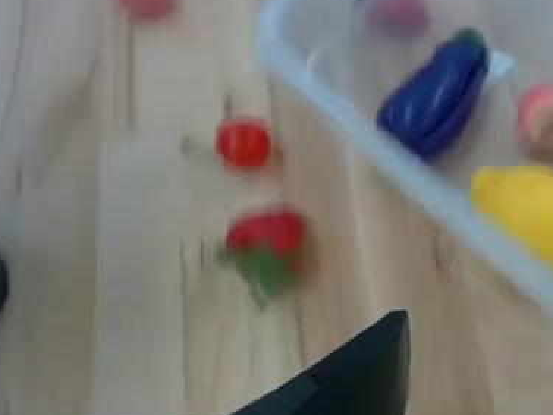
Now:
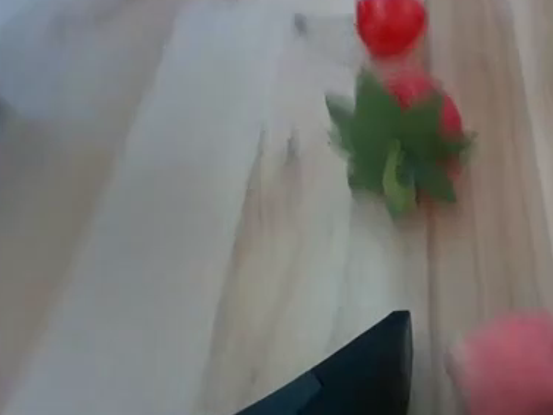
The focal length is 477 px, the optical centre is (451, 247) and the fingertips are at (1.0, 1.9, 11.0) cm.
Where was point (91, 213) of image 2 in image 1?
[91, 319]
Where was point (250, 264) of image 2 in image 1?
[194, 342]
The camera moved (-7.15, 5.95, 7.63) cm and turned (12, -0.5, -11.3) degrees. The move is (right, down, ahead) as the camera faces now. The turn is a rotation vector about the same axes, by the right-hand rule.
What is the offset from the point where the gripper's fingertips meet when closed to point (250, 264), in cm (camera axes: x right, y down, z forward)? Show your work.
Same point in image 1: (194, 342)
Lens distortion: small
With the camera's turn undone = (194, 342) rotated by (-12, 0.5, 11.3) degrees = (161, 394)
Shift in y = 394 − 264 = 130 px
Pixels from centre = 394 − 247 = 147 px
Depth = (focal length × move down − pixels from centre × move ahead) / shift = (477 × 5.95 − 147 × 7.63) / 130 = (2838.15 − 1121.61) / 130 = 1716.54 / 130 = 13.2 cm
Right of the camera = (x − centre x) × depth / focal length = (250 − 451) × 13.2 / 477 = -5.6 cm
Down from the camera = (y − centre y) × depth / focal length = (264 − 247) × 13.2 / 477 = 0.5 cm
Offset = (right, down, depth) − fingertips = (-5.6, 0.5, 13.2) − (1.0, 1.9, 11.0) = (-6.6, -1.4, 2.2) cm
Between the fingers? no
